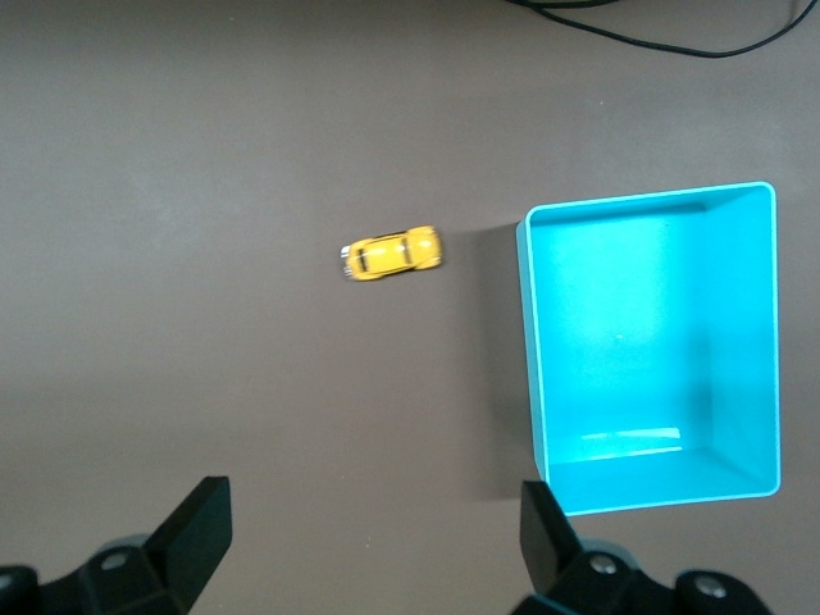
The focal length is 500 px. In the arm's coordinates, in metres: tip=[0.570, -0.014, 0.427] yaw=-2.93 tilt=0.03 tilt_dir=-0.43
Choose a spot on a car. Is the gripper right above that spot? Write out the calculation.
Car: pixel (414, 249)
Where the gripper would land: (410, 324)
Error right in the image ≈ 0.007 m
Error up in the image ≈ 0.089 m
Image right, in the arm's axes = (cos(yaw), sin(yaw)) = (cos(-2.93), sin(-2.93)) = (-0.978, -0.210)
Image up, in the arm's axes = (-sin(yaw), cos(yaw)) = (0.210, -0.978)
Move = error right × image right + error up × image up = 0.007 × (-0.978, -0.210) + 0.089 × (0.210, -0.978) = (0.012, -0.089) m
Target = tip + move = (0.570, -0.014) + (0.012, -0.089) = (0.582, -0.103) m
Length of the move = √(0.012² + (-0.089)²) = 0.090 m
Lined up (within 0.02 m)? 0.090 ≥ 0.02, so no
